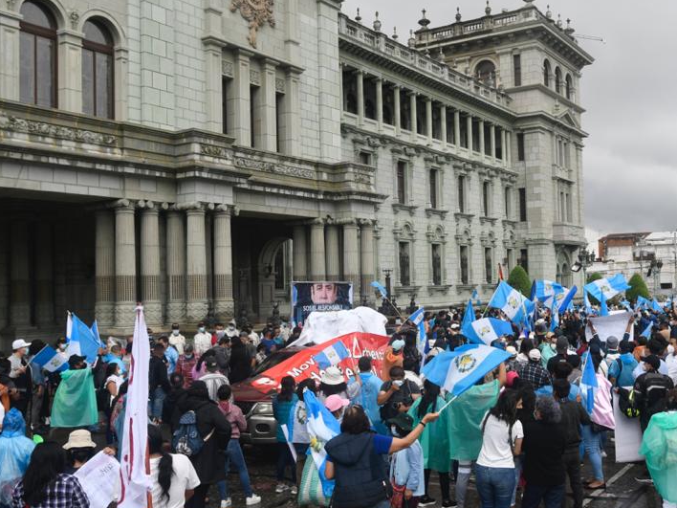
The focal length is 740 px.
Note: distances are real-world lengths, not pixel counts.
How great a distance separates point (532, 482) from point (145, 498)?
3.98 metres

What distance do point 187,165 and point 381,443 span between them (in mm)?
17759

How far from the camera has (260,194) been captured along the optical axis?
2599 cm

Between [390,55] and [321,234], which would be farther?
[390,55]

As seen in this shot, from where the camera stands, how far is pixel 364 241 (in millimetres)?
29429

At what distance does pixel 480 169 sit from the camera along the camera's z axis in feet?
162

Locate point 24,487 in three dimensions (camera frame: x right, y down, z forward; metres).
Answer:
(-2.46, 1.83, 6.01)

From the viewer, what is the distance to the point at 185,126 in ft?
81.8

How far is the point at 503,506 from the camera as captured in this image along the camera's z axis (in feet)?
23.5

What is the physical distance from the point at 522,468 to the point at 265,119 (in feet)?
72.8

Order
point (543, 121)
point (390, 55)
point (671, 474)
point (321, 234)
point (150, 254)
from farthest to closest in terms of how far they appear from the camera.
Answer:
point (543, 121) > point (390, 55) > point (321, 234) > point (150, 254) > point (671, 474)

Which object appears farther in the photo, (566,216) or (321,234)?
(566,216)

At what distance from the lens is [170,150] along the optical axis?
23.5 metres

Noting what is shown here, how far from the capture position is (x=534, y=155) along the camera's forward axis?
53189 mm

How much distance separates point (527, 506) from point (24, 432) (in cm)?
495

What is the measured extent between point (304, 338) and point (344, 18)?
2686 cm

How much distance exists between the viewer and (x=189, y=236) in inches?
917

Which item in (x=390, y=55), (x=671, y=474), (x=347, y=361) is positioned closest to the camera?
(x=671, y=474)

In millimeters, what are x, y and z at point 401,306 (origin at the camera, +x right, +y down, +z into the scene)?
(3446, 2883, 40552)

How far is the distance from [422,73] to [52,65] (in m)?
24.9

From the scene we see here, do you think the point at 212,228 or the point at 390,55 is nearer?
the point at 212,228

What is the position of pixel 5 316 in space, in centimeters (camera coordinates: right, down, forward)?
(-1000, 188, 2316)

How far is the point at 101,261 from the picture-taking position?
22254 mm
